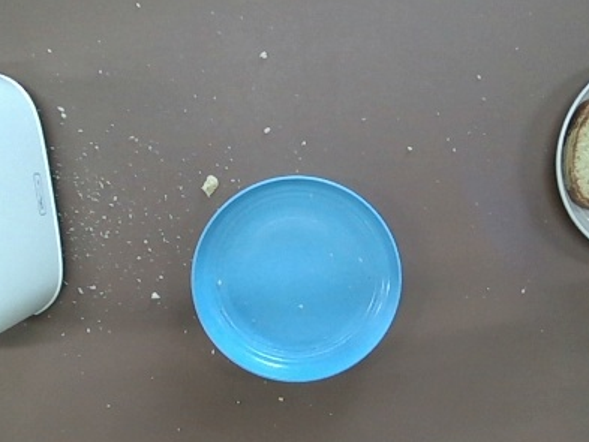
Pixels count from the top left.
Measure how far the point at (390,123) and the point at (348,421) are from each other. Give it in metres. ~0.300 m.
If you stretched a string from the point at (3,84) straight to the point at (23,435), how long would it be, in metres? ~0.348 m.
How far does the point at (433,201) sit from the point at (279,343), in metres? ~0.204 m.
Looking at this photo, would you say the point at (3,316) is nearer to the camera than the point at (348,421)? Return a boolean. True
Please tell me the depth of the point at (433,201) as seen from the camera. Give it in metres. ~0.565 m.
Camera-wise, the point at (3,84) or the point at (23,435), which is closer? The point at (3,84).
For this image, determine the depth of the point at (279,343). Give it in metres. ~0.568 m.
